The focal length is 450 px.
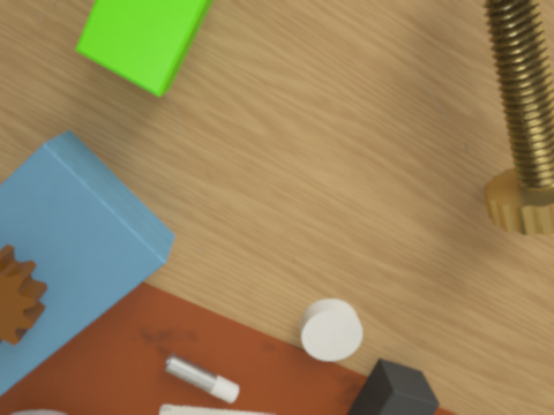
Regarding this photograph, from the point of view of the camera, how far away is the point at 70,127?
209 millimetres

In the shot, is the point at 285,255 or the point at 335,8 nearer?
the point at 335,8

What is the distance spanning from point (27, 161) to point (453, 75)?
0.193m

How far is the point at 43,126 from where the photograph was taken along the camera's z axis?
20.8cm

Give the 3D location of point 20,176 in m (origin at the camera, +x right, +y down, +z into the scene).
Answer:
(-0.107, -0.013, 0.182)

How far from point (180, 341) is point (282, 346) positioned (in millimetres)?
58

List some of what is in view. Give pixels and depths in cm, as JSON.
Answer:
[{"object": "battery", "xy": [201, 377], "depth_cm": 25.2}, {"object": "cap", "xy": [330, 330], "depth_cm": 24.7}, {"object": "box", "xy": [69, 253], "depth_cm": 19.6}, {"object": "bolt", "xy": [537, 135], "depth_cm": 19.7}, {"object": "block", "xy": [143, 38], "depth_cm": 17.0}]

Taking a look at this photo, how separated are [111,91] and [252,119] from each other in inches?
2.63

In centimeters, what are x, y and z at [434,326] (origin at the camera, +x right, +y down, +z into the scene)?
(9.0, 6.8, 26.4)

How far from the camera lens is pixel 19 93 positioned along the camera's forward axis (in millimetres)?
202

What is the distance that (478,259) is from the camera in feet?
0.823

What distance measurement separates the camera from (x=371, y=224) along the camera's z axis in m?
0.239

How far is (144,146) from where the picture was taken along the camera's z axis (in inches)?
8.47

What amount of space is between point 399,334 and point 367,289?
3.7 cm

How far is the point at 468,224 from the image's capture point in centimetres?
24.3

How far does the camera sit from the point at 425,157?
0.228 metres
